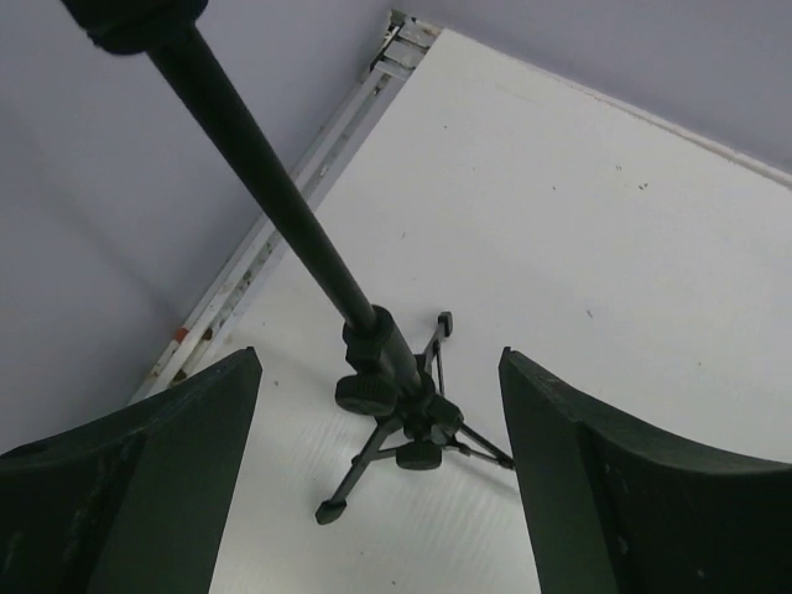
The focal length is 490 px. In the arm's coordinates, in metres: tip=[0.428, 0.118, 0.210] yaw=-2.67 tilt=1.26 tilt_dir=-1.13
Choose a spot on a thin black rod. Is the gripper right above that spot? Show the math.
Thin black rod: at (188, 64)
Where the gripper would land: (375, 380)
Offset right in the picture ≈ -0.035 m
Offset up in the picture ≈ 0.028 m
Picture right, in the arm's axes = (cos(yaw), sin(yaw)) = (cos(-2.67), sin(-2.67)) = (-0.891, -0.454)
Picture up, in the arm's axes = (-sin(yaw), cos(yaw)) = (0.454, -0.891)
Move = offset right · picture right + offset up · picture up = -0.035 · (-0.891, -0.454) + 0.028 · (0.454, -0.891) = (0.044, -0.009) m
Target = tip + move = (0.428, 0.118) + (0.044, -0.009) = (0.472, 0.109) m
Distance to move = √(0.044² + (-0.009)²) = 0.045 m
Lined up (within 0.02 m)? 0.045 ≥ 0.02, so no
